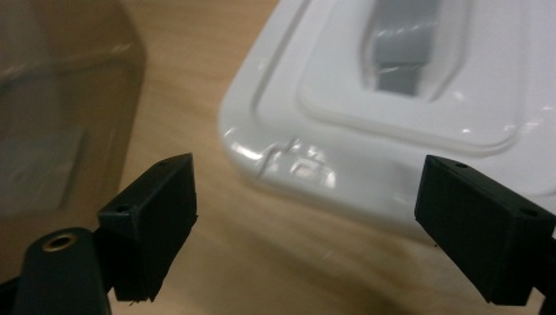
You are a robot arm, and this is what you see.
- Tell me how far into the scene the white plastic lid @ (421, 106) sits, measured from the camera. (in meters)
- 0.134 meters.
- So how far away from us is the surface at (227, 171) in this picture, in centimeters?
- 14.0 centimeters.
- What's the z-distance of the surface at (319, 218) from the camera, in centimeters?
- 12.1 centimeters.
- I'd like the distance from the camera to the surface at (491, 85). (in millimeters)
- 140 millimeters.
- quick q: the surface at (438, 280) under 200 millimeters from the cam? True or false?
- True.
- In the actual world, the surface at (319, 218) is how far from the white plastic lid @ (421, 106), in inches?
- 2.8 inches.
